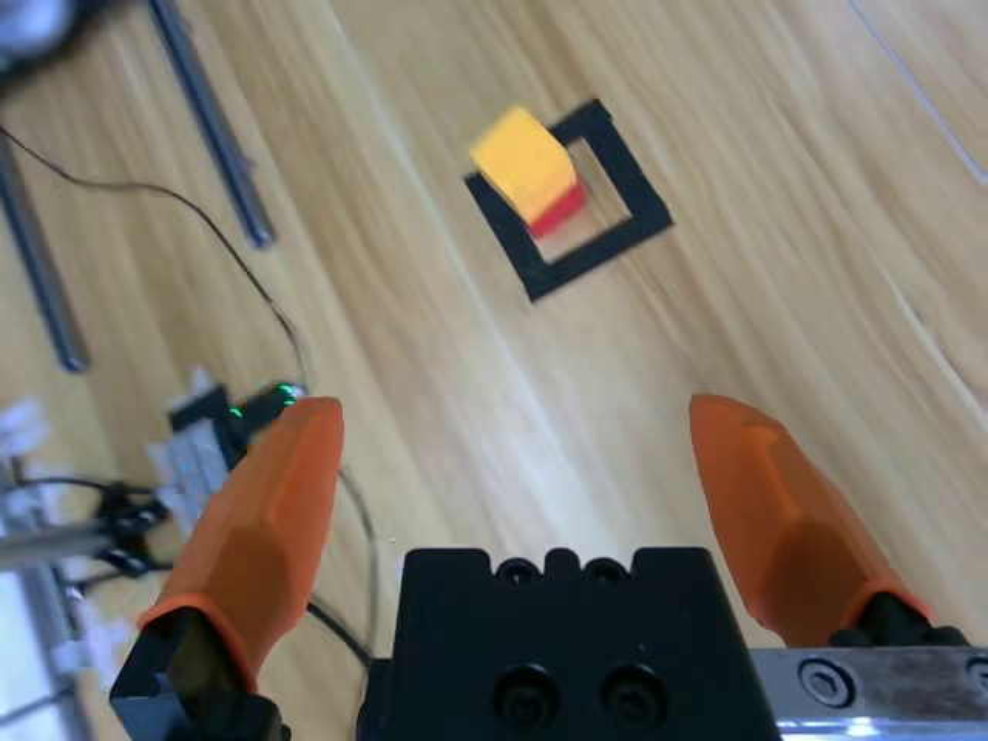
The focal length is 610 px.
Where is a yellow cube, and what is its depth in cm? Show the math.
Position in the image: (519, 158)
Edge pixels: (492, 127), (558, 199)
Apparent span = sqrt((558 - 492)**2 + (199 - 127)**2) = 98 px
Physical span ~ 5.4 cm
Depth = focal length * physical span / apparent span = 610 * 5.4 / 98 = 33.6 cm
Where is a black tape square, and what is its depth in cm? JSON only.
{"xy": [592, 124], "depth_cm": 39.7}
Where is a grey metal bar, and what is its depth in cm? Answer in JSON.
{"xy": [232, 162], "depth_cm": 44.5}
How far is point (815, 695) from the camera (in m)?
0.073
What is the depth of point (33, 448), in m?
0.486
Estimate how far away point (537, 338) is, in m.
0.395
